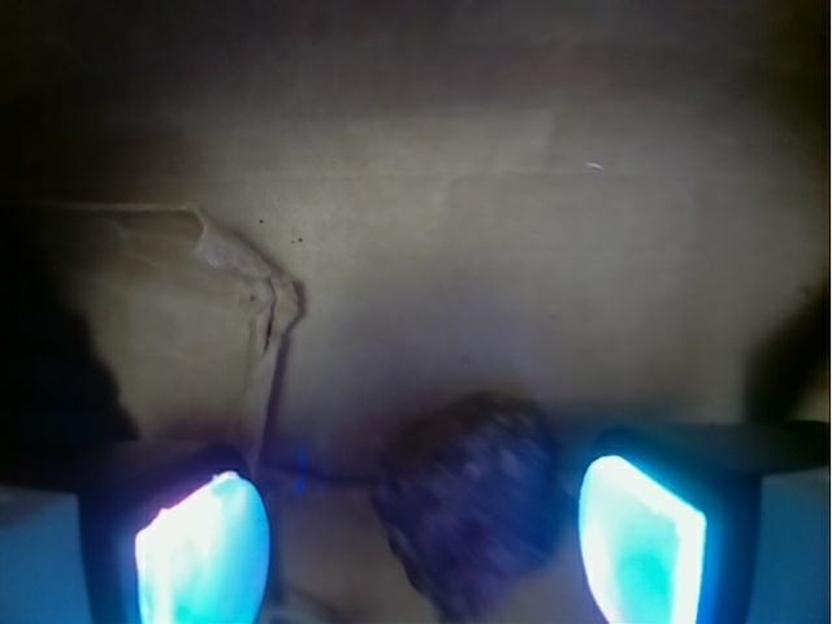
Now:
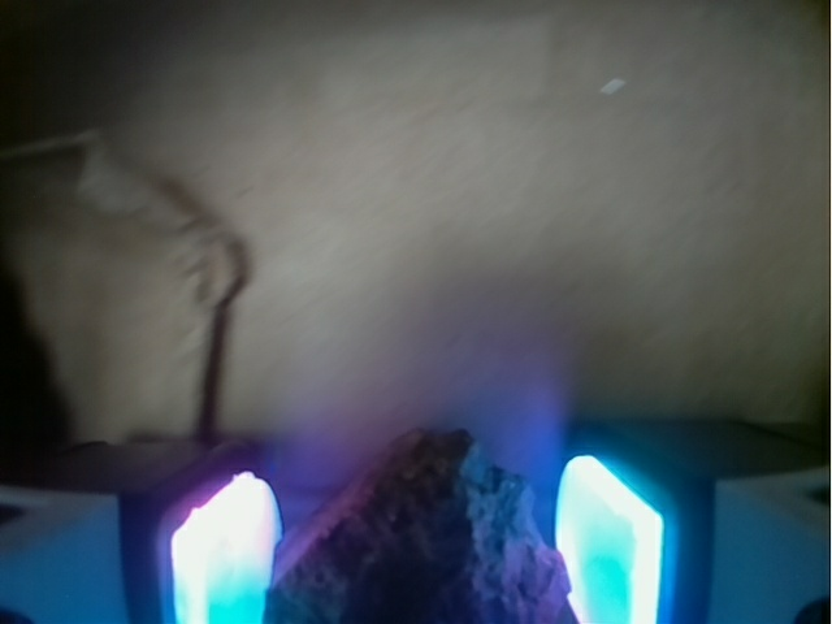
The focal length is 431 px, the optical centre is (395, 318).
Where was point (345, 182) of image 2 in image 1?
[389, 234]
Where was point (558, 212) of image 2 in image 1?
[553, 259]
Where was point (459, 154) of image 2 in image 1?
[480, 214]
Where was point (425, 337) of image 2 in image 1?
[453, 355]
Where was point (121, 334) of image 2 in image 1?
[192, 360]
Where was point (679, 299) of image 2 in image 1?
[639, 322]
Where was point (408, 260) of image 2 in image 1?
[440, 296]
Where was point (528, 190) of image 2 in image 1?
[531, 242]
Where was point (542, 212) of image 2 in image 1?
[542, 259]
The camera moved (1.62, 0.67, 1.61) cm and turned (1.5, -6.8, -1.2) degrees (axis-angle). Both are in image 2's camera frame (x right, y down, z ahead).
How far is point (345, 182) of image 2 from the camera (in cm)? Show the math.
In image 1: (389, 234)
Lens distortion: small
With the camera's turn undone = (389, 234) rotated by (-1.5, 6.8, 1.2) degrees = (442, 246)
Disparity in x = 442 − 345 = 97 px
Pixels from centre = 442 − 395 = 47 px
Depth = (focal length × move right − pixels from centre × move ahead) ÷ disparity = (431 × 1.62 − 47 × 1.61) ÷ 97 = (698.22 − 75.67) ÷ 97 = 622.55 ÷ 97 = 6.4 cm
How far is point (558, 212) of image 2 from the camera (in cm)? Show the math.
In image 1: (553, 259)
Lens distortion: small
With the camera's turn undone = (553, 259) rotated by (-1.5, 6.8, 1.2) degrees = (615, 272)
Disparity in y = 272 − 212 = 60 px
Pixels from centre = 272 − 318 = -46 px
Depth = (focal length × move down − pixels from centre × move ahead) ÷ disparity = (431 × 0.67 − (-46) × 1.61) ÷ 60 = (288.77 − (-74.06)) ÷ 60 = 362.83 ÷ 60 = 6.0 cm
